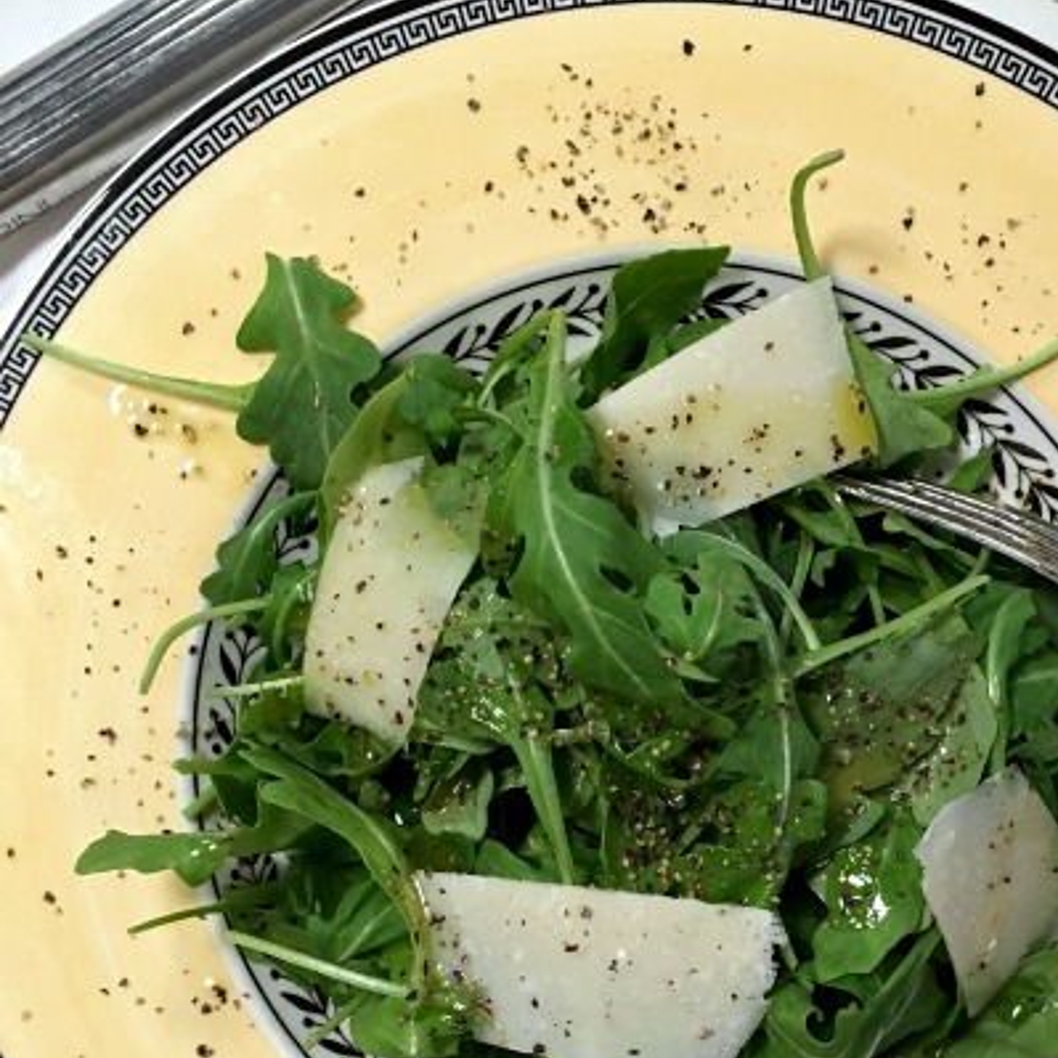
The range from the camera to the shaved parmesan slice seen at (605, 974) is 0.398 m.
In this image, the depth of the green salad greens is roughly 0.393 m.
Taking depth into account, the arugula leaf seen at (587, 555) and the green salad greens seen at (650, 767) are 0.040 m apart.
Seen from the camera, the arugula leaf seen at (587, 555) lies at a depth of 0.376 m.
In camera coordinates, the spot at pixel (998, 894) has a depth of 0.401 m.
